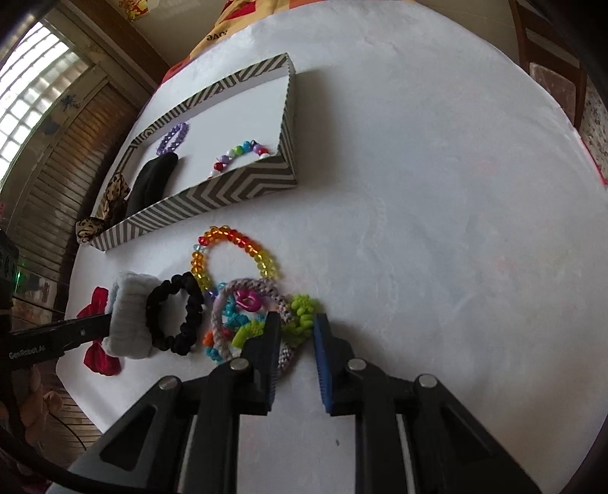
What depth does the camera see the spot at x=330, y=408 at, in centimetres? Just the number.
6.6
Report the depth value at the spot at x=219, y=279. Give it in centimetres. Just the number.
16.5
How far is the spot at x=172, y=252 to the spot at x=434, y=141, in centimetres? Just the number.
24.7
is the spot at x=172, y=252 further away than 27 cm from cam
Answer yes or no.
no
